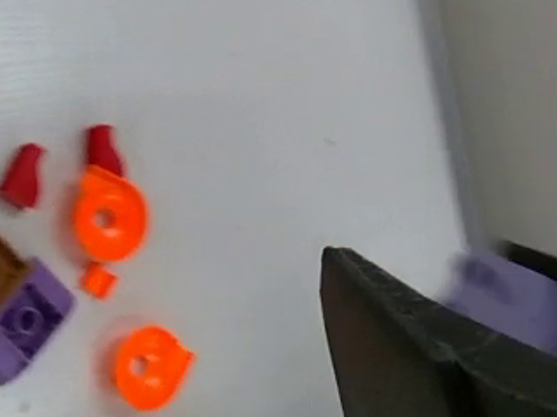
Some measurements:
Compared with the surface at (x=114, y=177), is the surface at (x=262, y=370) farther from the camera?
yes
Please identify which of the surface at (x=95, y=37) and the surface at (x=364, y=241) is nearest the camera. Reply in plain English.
The surface at (x=95, y=37) is in front.
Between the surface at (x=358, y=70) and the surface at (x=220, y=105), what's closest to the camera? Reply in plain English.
The closer one is the surface at (x=220, y=105).
